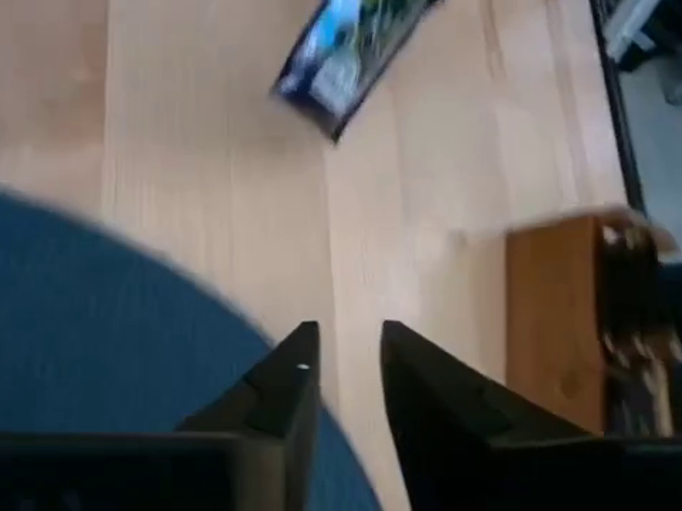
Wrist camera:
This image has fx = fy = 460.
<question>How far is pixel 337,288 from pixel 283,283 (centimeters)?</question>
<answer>Straight line: 2.7 cm.</answer>
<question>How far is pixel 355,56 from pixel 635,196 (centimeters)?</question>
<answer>Straight line: 36.6 cm.</answer>
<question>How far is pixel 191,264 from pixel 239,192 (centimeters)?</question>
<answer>Straight line: 3.6 cm.</answer>
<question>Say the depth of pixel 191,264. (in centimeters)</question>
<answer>Roughly 16.2 cm from the viewpoint.</answer>
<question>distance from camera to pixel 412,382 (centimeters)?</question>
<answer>The depth is 8.2 cm.</answer>
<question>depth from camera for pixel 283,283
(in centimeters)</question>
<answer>18.4 cm, roughly.</answer>
